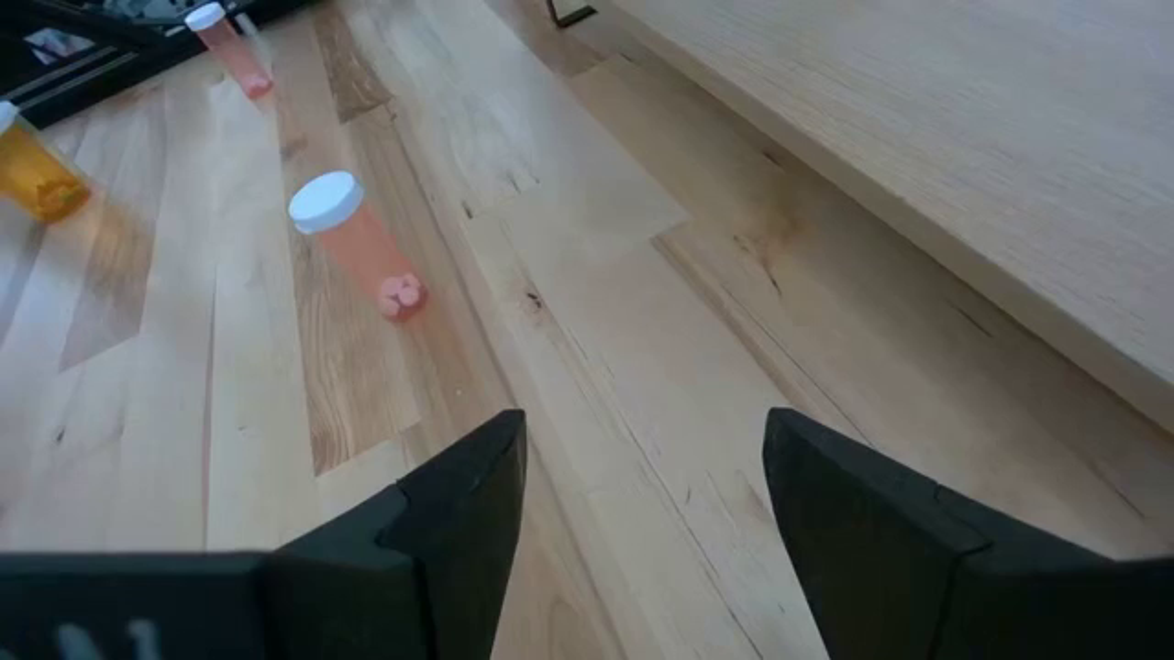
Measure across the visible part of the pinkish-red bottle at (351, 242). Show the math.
True span ≈ 6.6 cm
Edges: (313, 180), (398, 319)
Span in the image = √((398 − 313)² + (319 − 180)²) = 163 px
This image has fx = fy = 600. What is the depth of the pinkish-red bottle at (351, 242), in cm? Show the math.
Distance from the camera = focal length × true span / span in the image = 600 × 6.6 / 163 = 24.3 cm
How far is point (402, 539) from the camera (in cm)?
6.1
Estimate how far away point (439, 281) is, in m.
0.269
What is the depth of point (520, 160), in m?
0.311
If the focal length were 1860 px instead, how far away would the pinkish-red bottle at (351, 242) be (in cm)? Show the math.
Distance from the camera = focal length × true span / span in the image = 1860 × 6.6 / 163 = 75.3 cm
